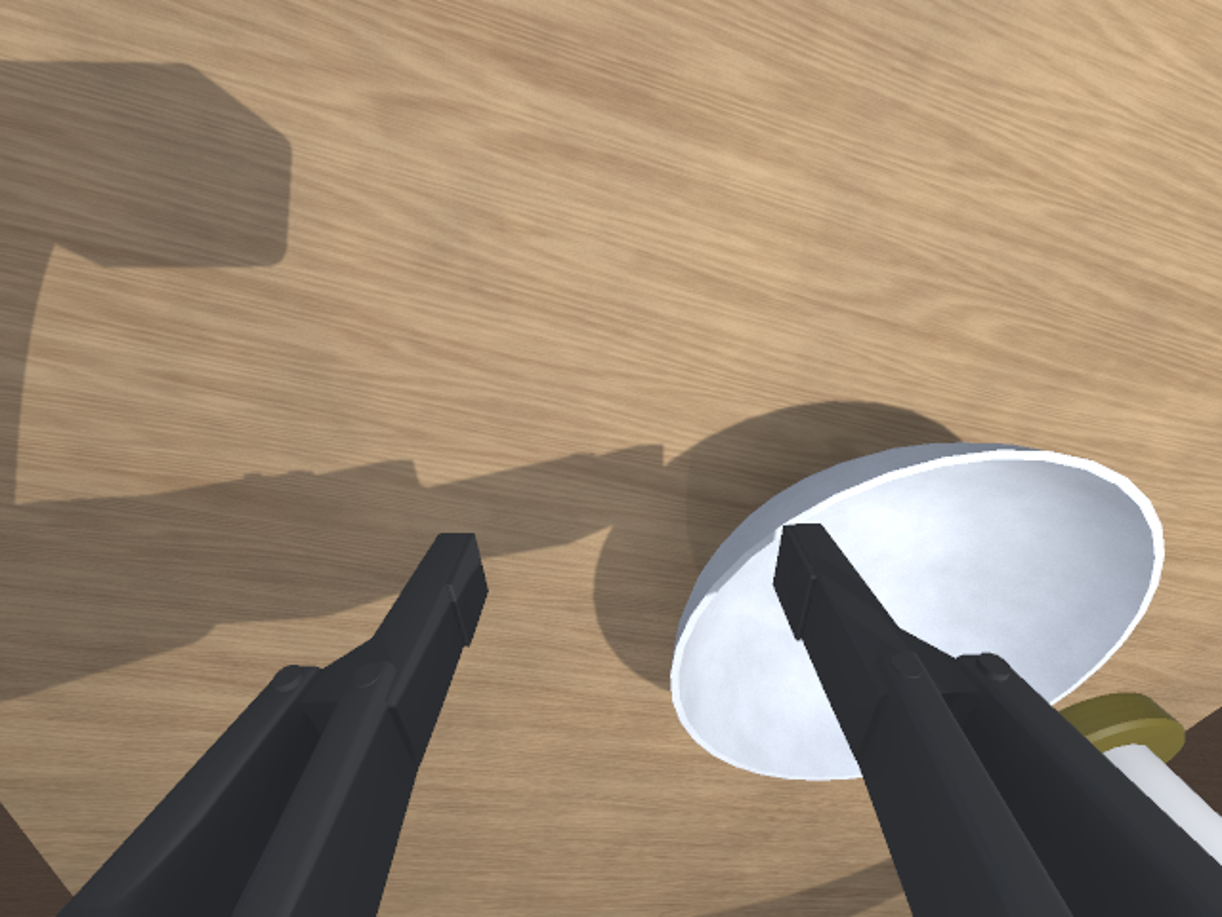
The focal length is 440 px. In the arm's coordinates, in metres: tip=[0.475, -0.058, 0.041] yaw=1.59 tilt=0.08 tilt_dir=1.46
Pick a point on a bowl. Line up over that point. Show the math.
Bowl: pixel (938, 572)
Where the gripper would land: (612, 453)
Gap right in the picture ≈ 0.156 m
Gap up in the picture ≈ -0.075 m
Picture right, in the arm's axes = (cos(yaw), sin(yaw)) = (cos(1.59), sin(1.59)) = (-0.019, 1.000)
Picture up, in the arm's axes = (-sin(yaw), cos(yaw)) = (-1.000, -0.019)
Move = gap right × picture right + gap up × picture up = 0.156 × (-0.019, 1.000) + (-0.075) × (-1.000, -0.019) = (0.072, 0.157) m
New position = tip + move = (0.475, -0.058) + (0.072, 0.157) = (0.547, 0.099) m
Distance to move = √(0.072² + 0.157²) = 0.173 m
Lined up before moving (within 0.02 m)? 0.173 ≥ 0.02, so no
